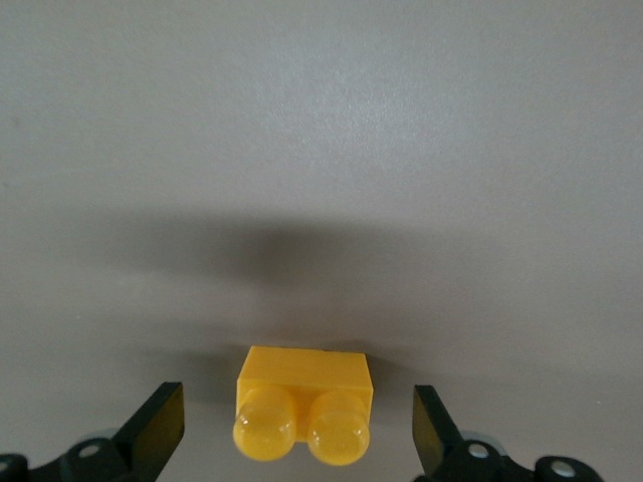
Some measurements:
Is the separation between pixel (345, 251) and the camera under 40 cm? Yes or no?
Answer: yes
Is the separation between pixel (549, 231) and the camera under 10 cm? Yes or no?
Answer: no
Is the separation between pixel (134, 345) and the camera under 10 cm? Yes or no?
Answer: no
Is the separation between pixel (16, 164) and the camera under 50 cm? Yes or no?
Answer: yes
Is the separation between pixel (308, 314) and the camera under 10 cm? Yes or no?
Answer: no
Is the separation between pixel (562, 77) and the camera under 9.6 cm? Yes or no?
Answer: no
